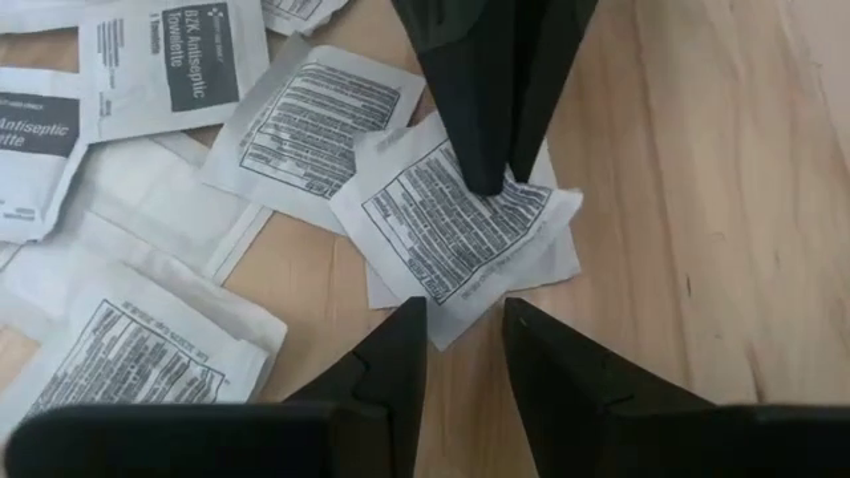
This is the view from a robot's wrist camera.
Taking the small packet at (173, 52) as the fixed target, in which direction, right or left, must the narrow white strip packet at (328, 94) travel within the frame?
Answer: Left
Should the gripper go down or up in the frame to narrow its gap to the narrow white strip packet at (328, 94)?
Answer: Up
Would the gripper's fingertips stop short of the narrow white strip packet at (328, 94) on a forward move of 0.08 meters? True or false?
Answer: False
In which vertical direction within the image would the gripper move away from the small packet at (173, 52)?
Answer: Down
